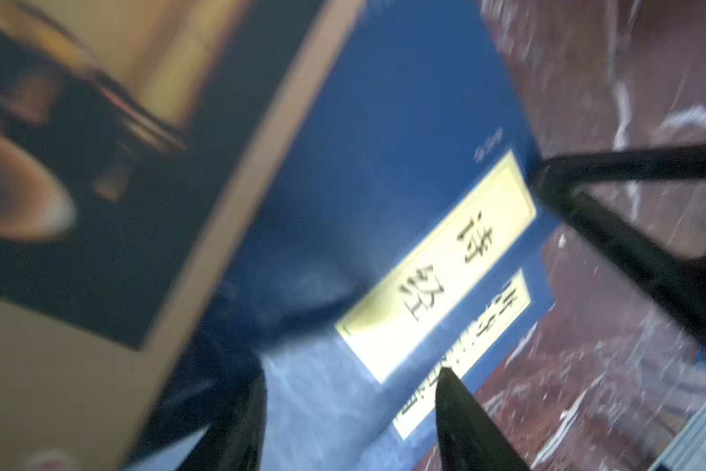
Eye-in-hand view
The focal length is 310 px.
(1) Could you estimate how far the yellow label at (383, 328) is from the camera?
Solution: Somewhere near 111 millimetres.
